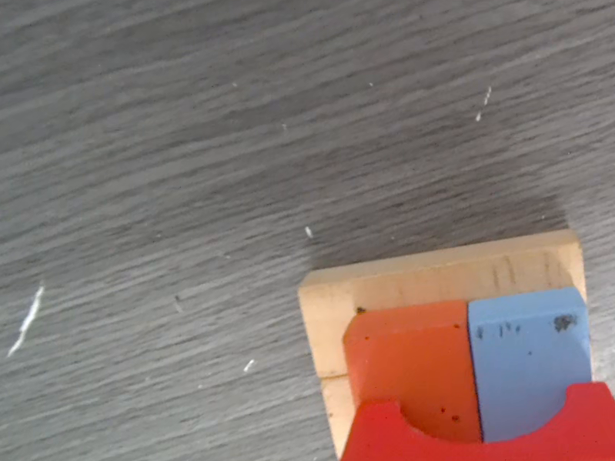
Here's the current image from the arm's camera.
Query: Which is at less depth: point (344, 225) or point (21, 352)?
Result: Point (344, 225) sits closer.
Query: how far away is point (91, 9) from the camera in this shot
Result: Estimated at 157 mm.
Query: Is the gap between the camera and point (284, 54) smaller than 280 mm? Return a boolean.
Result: true
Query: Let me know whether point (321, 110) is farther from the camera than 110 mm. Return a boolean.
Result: true
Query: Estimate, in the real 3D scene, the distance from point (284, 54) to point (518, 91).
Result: About 62 mm.
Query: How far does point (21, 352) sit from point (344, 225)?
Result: It's about 100 mm.
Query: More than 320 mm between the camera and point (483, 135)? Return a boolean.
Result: false
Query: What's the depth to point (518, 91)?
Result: The camera is 129 mm from point (518, 91).
